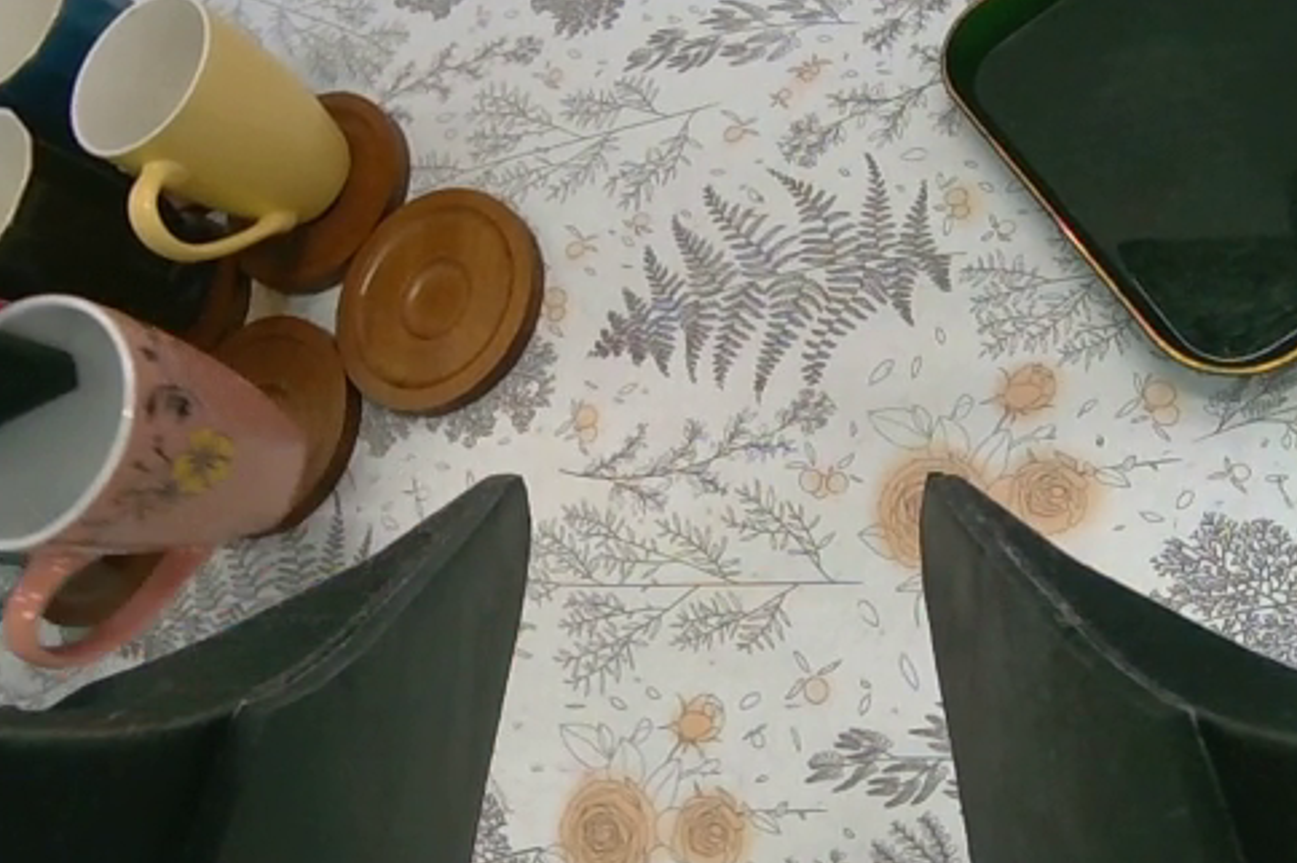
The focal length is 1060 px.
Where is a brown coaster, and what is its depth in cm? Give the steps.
Location: (312, 255)
Edge pixels: (291, 291), (380, 111)
Apparent size = sqrt((380 - 291)**2 + (291 - 111)**2) = 201 px
Actual size ~ 10.1 cm
Depth = focal length * actual size / apparent size = 1060 * 10.1 / 201 = 53.3 cm
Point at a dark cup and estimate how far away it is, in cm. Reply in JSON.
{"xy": [25, 28], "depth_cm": 50.9}
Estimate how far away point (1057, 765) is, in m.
0.087
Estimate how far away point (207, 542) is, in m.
0.387
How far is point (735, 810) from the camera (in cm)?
37.7
